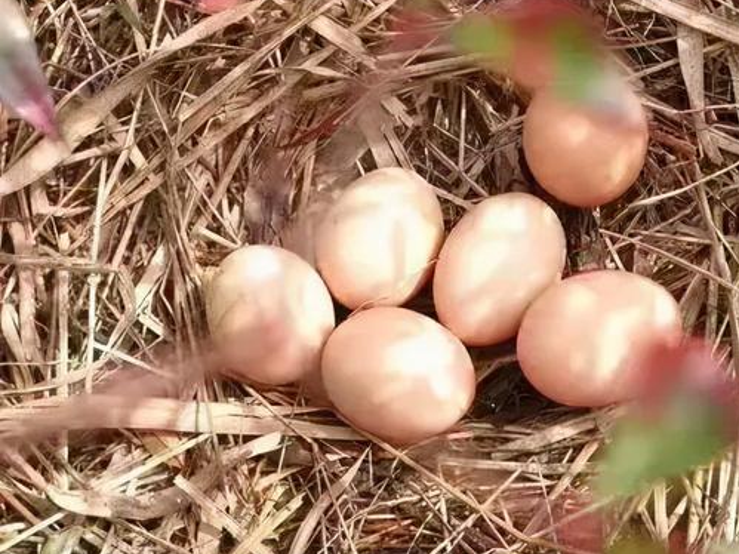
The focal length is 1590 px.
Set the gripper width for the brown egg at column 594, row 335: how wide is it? approx. 4.3 cm
